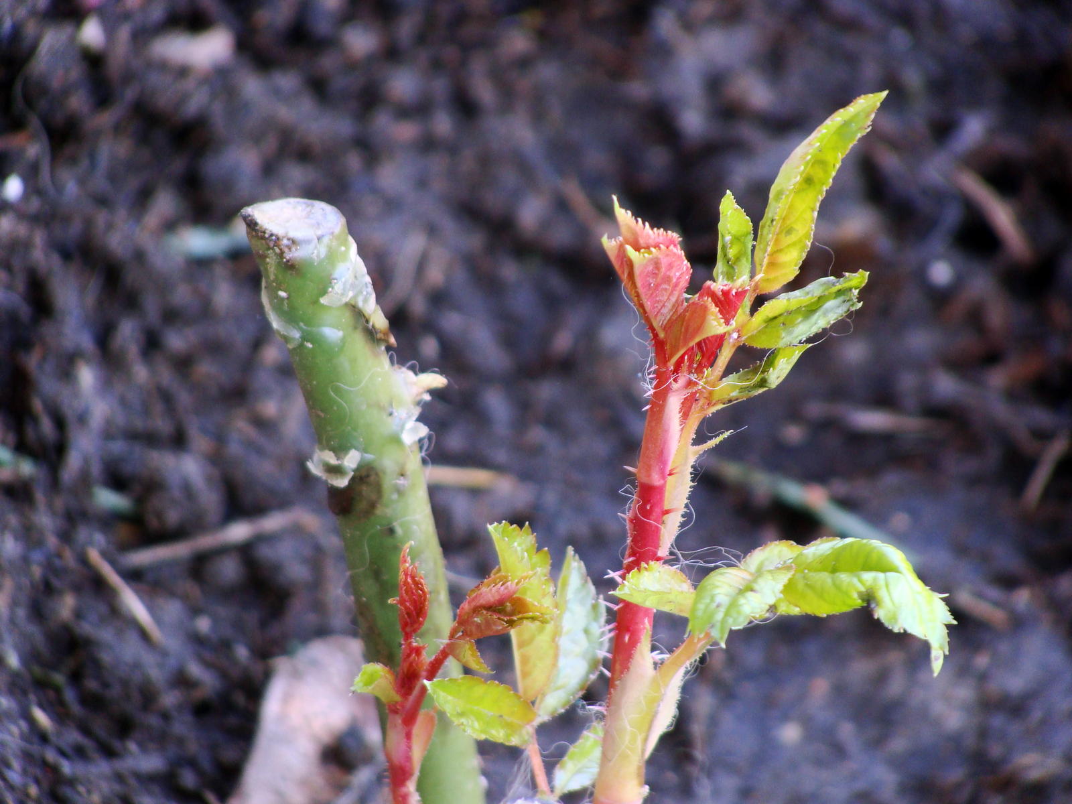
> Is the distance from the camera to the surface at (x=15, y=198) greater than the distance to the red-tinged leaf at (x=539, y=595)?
yes
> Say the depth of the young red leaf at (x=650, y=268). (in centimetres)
15.7
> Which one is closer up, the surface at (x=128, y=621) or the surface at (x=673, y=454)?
surface at (x=673, y=454)
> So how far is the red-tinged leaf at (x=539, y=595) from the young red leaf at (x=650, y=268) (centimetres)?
4.3
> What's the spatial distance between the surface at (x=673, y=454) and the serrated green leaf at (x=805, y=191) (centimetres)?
3.5
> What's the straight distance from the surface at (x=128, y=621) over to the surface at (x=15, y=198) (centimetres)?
7.9
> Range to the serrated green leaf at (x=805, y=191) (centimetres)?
16.1
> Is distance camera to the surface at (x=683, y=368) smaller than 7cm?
no
